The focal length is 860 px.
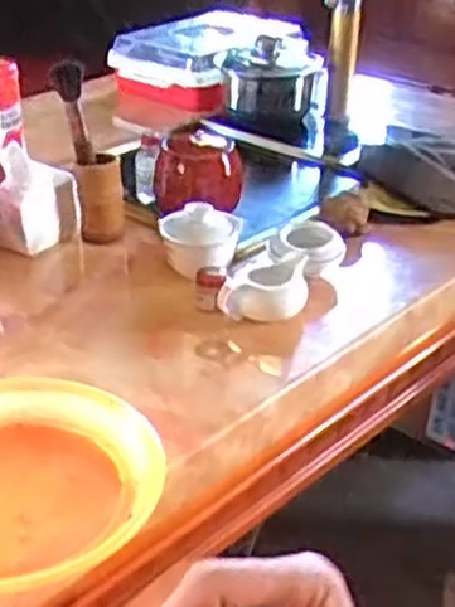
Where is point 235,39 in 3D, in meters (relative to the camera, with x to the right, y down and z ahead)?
(0.013, -0.502, 1.674)

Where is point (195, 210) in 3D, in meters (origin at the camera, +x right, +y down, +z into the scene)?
(-0.034, -0.097, 0.914)

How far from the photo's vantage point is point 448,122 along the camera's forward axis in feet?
5.357

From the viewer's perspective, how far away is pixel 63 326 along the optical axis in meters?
0.842

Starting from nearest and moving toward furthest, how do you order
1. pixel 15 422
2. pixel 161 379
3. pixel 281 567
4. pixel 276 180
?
pixel 281 567 < pixel 15 422 < pixel 161 379 < pixel 276 180

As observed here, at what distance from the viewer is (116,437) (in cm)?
68.0

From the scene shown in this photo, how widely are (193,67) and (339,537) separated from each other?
2.612ft

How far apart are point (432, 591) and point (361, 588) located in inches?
4.47

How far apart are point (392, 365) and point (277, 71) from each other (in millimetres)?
631

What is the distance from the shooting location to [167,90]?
147.9 centimetres

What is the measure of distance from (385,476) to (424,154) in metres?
0.598

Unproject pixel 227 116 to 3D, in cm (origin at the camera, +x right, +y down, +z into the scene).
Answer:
(-0.1, -29.2, 136.9)

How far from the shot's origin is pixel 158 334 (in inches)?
32.89

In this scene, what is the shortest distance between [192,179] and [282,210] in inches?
6.87

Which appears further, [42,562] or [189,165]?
[189,165]

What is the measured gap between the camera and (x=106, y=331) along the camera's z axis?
833 mm

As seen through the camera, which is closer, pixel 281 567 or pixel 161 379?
pixel 281 567

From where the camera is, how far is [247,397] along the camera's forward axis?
756 mm

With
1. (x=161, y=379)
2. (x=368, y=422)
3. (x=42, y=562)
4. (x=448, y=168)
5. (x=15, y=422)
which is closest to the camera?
(x=42, y=562)

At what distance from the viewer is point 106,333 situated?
32.69 inches

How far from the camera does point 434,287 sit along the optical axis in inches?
37.86

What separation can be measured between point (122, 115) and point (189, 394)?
0.873m

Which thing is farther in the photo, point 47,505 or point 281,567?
point 47,505
